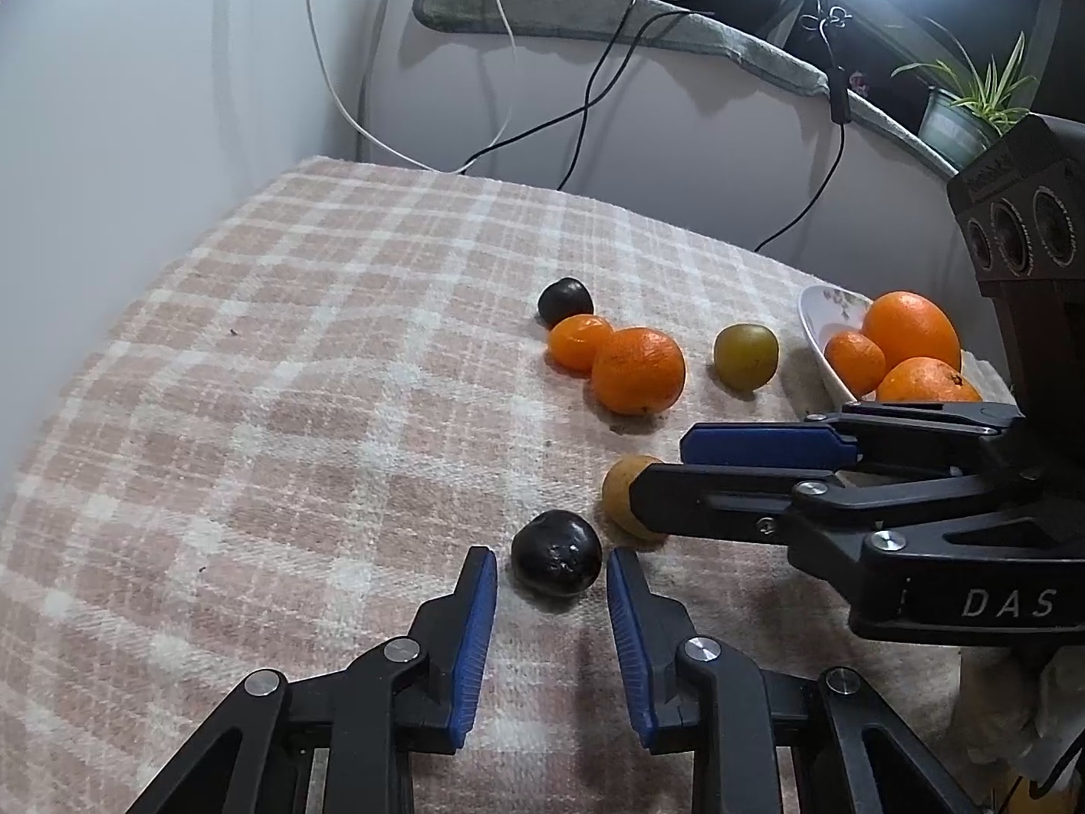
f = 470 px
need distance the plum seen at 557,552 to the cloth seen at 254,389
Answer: about 12.6 cm
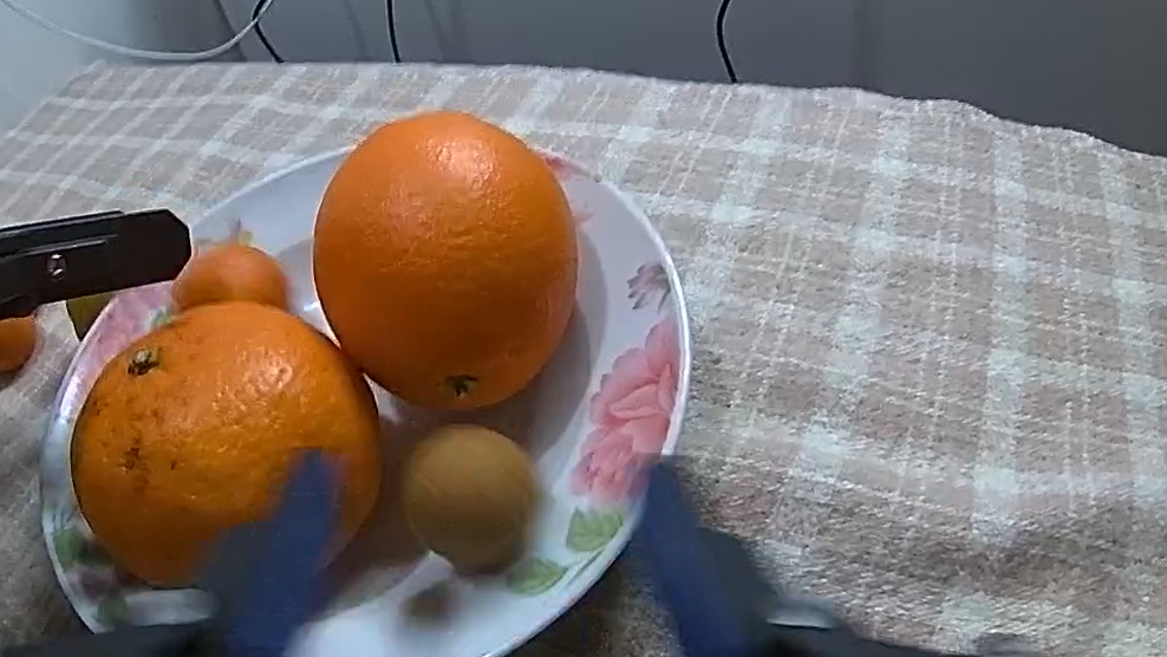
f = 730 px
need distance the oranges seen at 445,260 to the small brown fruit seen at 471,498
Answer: about 4.9 cm
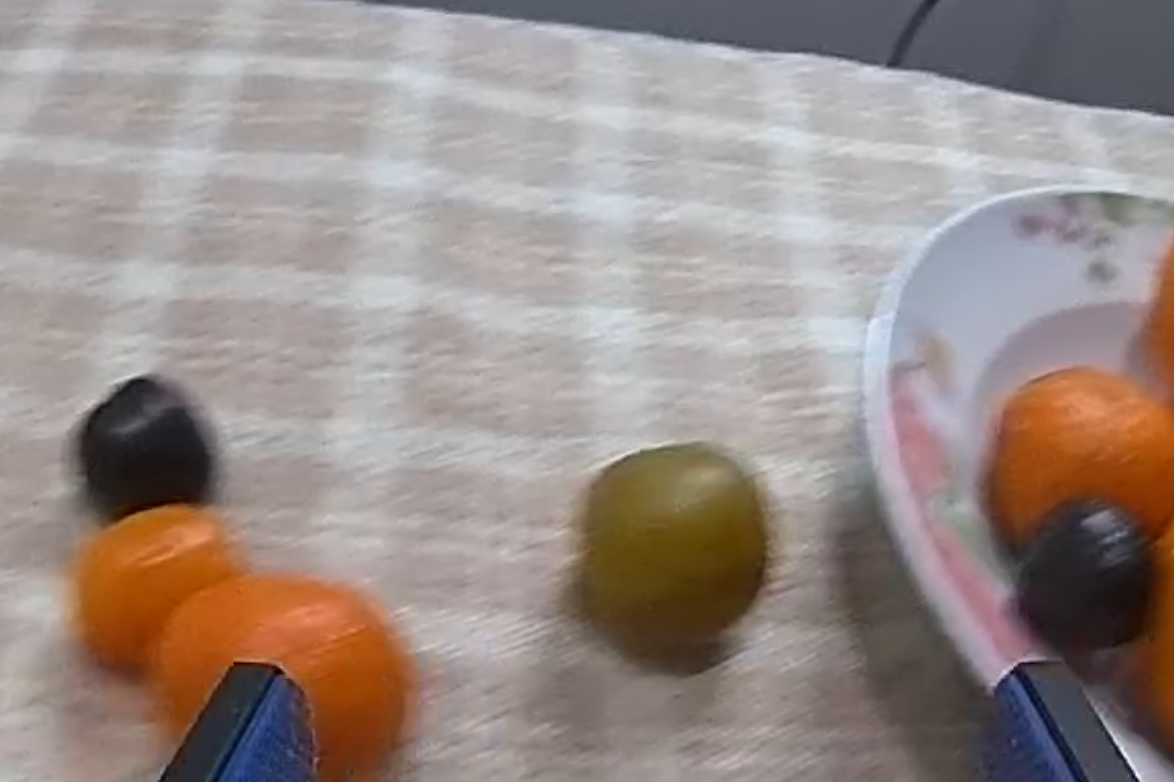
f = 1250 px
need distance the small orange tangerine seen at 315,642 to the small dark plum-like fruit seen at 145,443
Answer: about 5.6 cm
